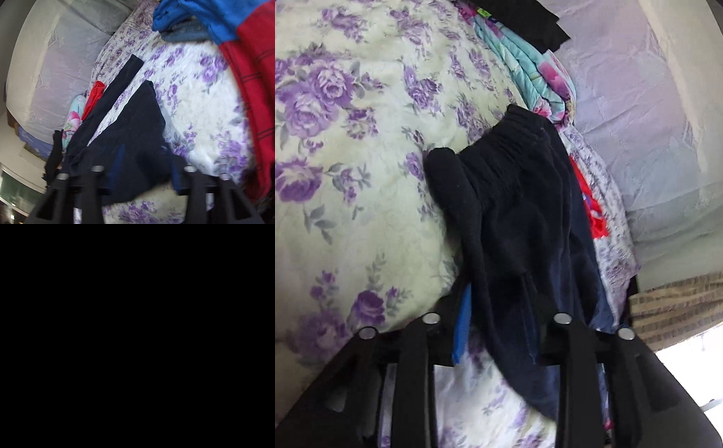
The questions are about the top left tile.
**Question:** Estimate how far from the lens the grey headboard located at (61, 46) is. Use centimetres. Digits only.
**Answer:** 76.0

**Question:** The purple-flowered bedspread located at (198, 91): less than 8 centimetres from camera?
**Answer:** No

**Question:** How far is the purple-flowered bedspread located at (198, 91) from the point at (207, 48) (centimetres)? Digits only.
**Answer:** 7.3

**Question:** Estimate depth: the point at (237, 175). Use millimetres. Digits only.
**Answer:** 59

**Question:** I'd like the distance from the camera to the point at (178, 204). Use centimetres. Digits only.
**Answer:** 8.7

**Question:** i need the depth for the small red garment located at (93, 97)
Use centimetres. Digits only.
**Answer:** 62.8

